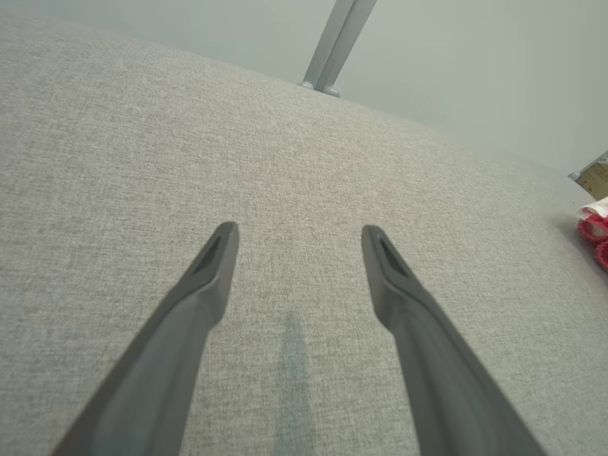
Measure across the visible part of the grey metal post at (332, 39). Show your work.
True size ≈ 6.3 cm
Opposite edges: (321, 35), (352, 48)
Size in the image = √((352 - 321)² + (48 - 35)²) = 34 px
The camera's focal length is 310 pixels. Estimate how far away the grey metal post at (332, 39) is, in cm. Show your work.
Distance = focal length × true size / size in the image = 310 × 6.3 / 34 = 57.4 cm
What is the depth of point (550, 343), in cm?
18.8
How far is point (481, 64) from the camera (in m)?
0.616
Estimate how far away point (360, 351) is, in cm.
13.8
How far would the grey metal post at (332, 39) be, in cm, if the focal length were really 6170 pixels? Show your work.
Distance = focal length × true size / size in the image = 6170 × 6.3 / 34 = 1143.3 cm
